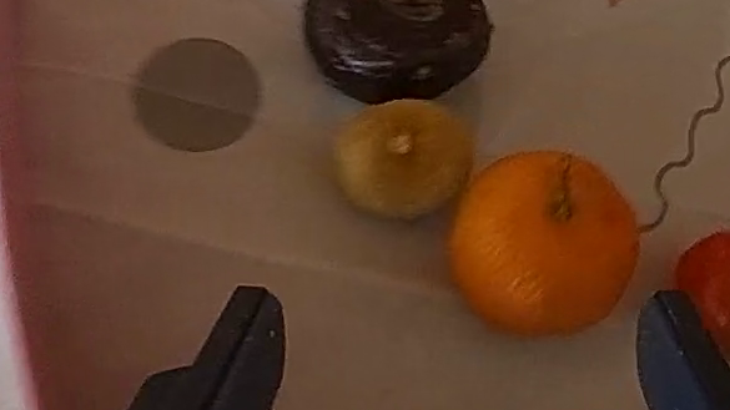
[request] Suppose the orange at (543, 243) stays put and the dark round fruit at (397, 15) gets nudged toward it. Seen from the camera, does the dark round fruit at (397, 15) slide left or right?
[reply] right
[request] If a plate must go to the right of both the dark round fruit at (397, 15) and the orange at (543, 243) in the image, which one must it go beside, the dark round fruit at (397, 15) or the orange at (543, 243)?
[reply] the orange
